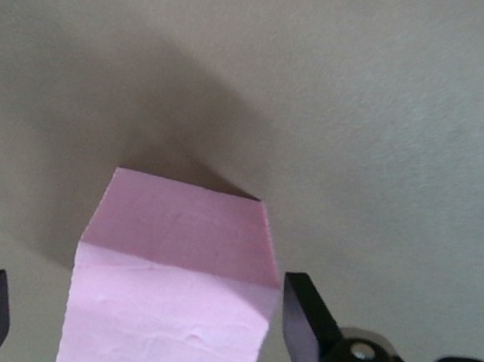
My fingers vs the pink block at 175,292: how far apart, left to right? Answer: Roughly 10 millimetres to the right for the pink block at 175,292.
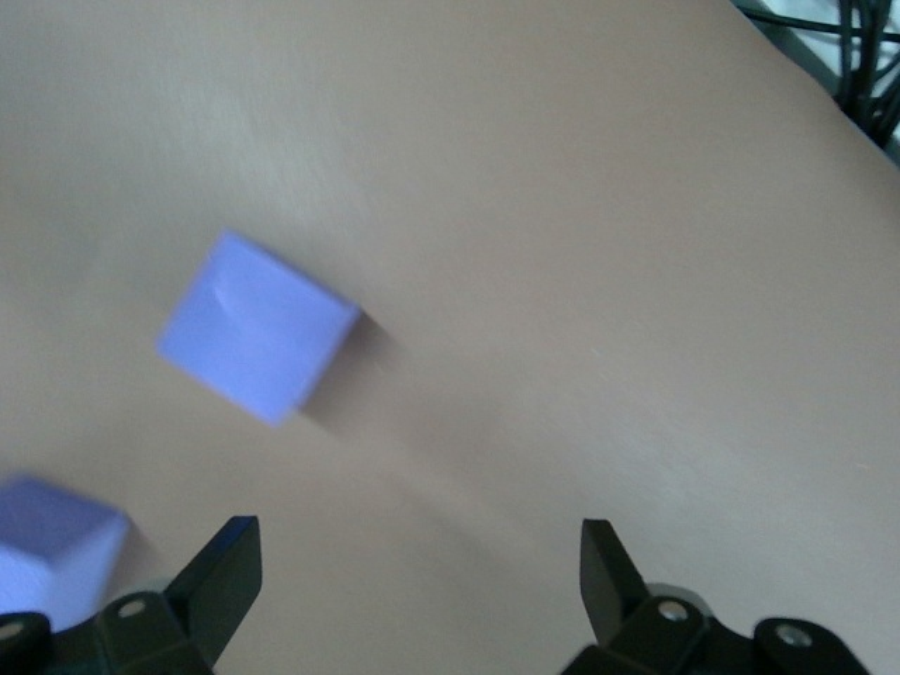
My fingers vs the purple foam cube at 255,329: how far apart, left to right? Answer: Roughly 73 millimetres to the left for the purple foam cube at 255,329.
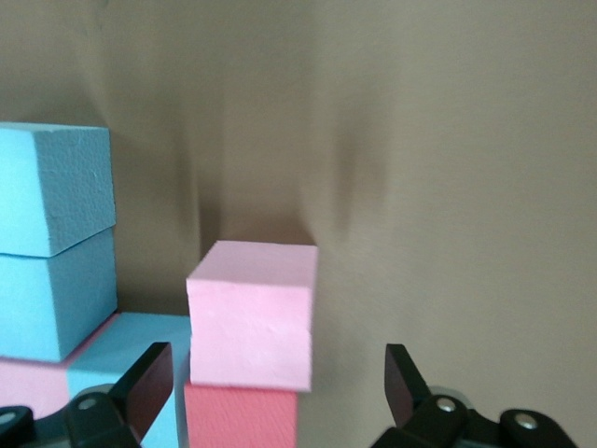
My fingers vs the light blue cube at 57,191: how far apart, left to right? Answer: Roughly 108 millimetres to the left for the light blue cube at 57,191.
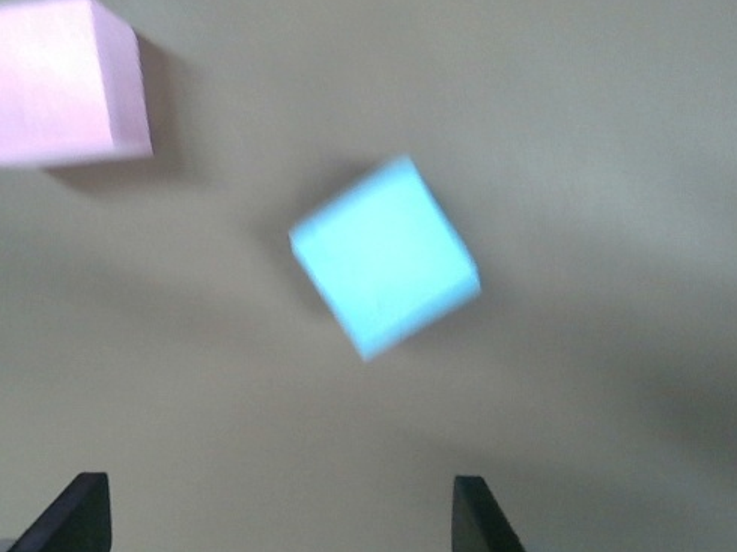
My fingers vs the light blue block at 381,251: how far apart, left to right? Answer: Roughly 36 millimetres to the right for the light blue block at 381,251.
